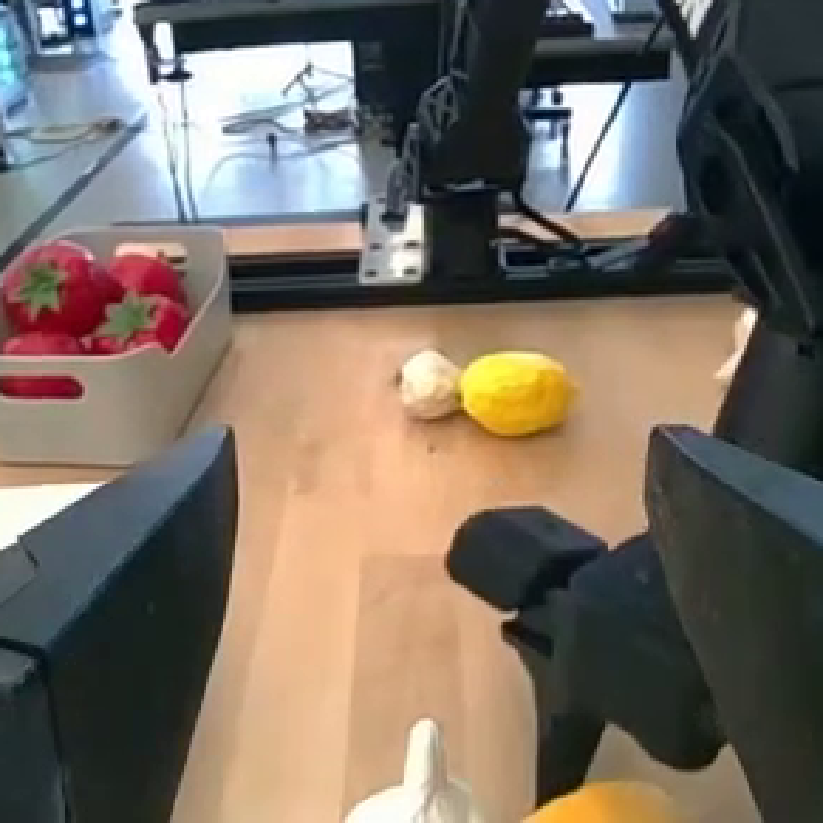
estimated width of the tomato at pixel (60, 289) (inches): 3
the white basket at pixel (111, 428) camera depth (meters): 0.54
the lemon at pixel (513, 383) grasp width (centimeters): 6
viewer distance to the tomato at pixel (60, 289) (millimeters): 583
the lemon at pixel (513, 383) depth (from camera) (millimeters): 534
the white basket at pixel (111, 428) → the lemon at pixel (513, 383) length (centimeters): 24
